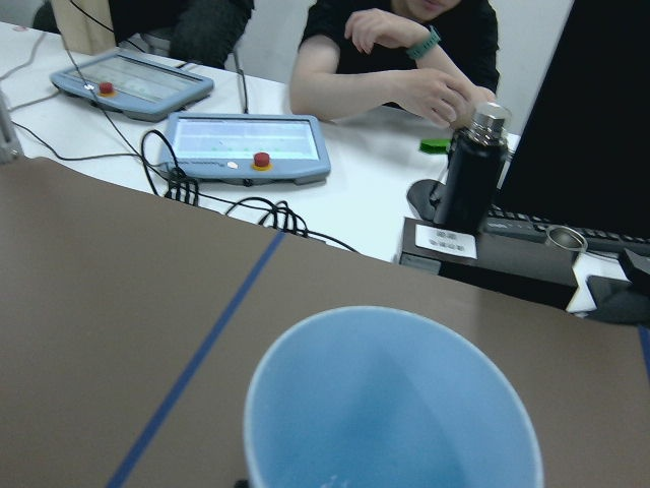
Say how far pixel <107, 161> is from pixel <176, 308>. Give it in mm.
481

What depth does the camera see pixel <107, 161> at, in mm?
817

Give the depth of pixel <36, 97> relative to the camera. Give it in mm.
968

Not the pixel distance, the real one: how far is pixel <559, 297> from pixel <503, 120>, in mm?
232

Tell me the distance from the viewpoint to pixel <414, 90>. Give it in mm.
849

